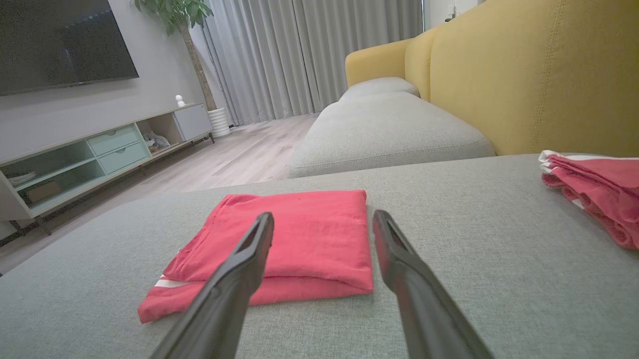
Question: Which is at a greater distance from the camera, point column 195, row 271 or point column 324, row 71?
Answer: Point column 324, row 71

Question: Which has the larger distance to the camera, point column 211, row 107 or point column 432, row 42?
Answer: Point column 211, row 107

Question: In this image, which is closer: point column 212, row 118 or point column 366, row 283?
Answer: Point column 366, row 283

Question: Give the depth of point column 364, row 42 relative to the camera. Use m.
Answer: 3.1m

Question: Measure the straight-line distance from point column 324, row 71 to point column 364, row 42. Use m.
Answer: 0.6m

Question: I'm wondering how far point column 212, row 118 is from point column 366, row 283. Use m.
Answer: 3.5m

